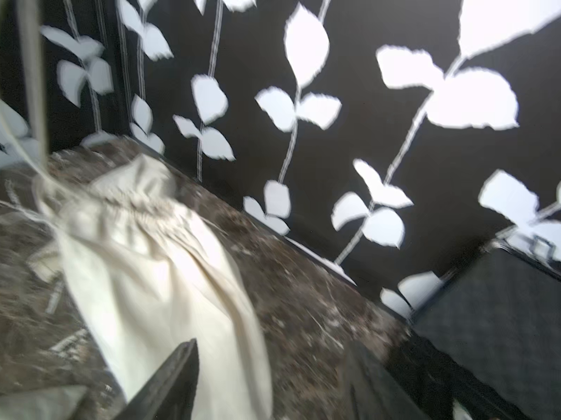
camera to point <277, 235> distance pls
59.5 centimeters.

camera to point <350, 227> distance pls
51.9 centimeters.

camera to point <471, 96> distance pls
34.6 centimeters.

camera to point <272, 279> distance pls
48.0 centimeters.

